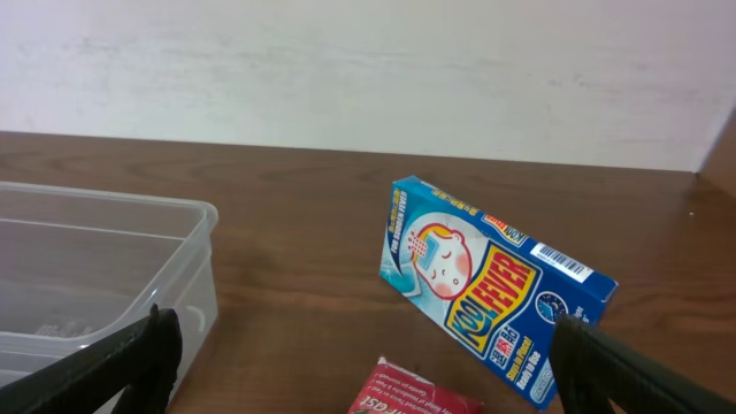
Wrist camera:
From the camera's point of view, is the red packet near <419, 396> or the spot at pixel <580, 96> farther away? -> The spot at pixel <580, 96>
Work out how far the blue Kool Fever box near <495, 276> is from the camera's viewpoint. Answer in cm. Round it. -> 26 cm
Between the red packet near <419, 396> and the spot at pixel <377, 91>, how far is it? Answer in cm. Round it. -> 45 cm
